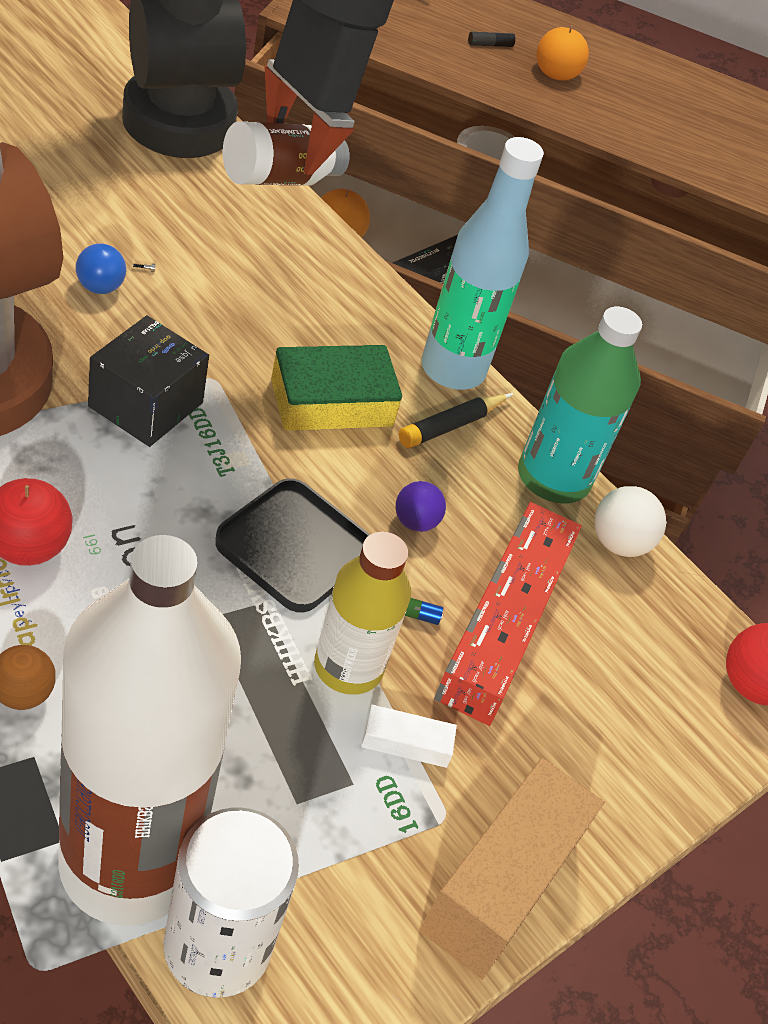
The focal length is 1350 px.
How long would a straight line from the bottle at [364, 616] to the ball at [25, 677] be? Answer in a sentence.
The straight-line distance between the bottle at [364, 616] and the ball at [25, 677] is 223 mm.
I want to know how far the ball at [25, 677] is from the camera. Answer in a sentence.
Looking through the camera, the ball at [25, 677] is about 874 mm away.
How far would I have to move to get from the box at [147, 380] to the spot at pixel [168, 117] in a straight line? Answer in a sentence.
Between the box at [147, 380] and the spot at pixel [168, 117], the distance is 378 mm.
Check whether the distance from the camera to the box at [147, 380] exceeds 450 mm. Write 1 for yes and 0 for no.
1
